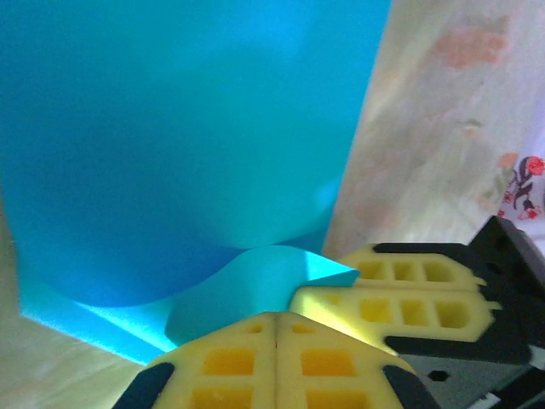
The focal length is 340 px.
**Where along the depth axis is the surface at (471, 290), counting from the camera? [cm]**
11.4 centimetres.

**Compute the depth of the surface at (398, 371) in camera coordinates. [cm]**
6.2 centimetres.

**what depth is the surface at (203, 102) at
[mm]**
75 millimetres.

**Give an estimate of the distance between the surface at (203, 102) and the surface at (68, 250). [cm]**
4.1 centimetres.

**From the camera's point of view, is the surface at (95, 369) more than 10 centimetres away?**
No.

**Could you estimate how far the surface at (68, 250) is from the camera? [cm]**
6.3 centimetres.

